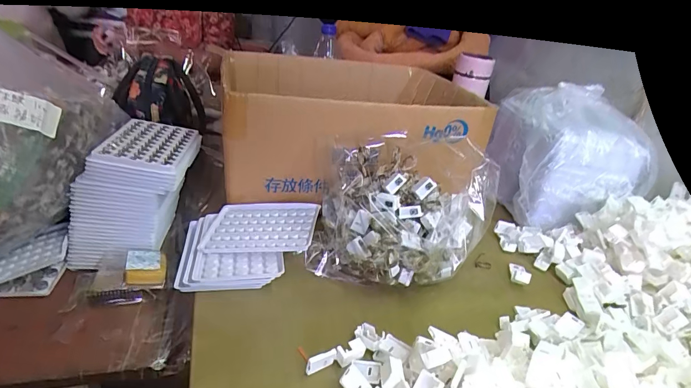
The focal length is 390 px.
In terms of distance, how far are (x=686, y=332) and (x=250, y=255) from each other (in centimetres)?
46.3

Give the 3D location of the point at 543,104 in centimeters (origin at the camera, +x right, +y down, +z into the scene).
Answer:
(29.7, -13.5, 59.3)

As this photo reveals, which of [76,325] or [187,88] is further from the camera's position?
[187,88]

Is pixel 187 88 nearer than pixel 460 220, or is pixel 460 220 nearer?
pixel 460 220

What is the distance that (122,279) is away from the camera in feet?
1.416

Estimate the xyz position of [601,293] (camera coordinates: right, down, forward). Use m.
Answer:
(0.301, 0.117, 0.463)

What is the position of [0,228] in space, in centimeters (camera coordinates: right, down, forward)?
(-33.5, 3.3, 38.4)

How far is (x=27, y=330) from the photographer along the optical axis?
39.7cm

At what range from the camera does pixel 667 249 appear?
17.71 inches

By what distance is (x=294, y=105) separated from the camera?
48.1cm

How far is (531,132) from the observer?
59.0 centimetres

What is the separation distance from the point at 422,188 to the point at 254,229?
0.202 m

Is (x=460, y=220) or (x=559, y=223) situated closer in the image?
(x=460, y=220)

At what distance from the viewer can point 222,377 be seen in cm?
33.2

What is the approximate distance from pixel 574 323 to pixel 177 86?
70.1cm

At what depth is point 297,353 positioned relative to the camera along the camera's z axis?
361 millimetres

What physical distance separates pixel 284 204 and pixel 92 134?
9.35 inches

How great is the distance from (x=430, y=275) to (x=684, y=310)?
0.270 meters

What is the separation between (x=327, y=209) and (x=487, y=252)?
235 millimetres

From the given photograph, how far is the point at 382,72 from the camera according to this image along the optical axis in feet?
2.468

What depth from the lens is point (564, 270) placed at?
51.2 centimetres

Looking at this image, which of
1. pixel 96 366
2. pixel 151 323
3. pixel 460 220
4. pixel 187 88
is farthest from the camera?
pixel 187 88

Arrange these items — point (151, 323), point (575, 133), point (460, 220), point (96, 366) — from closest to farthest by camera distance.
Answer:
1. point (96, 366)
2. point (151, 323)
3. point (460, 220)
4. point (575, 133)
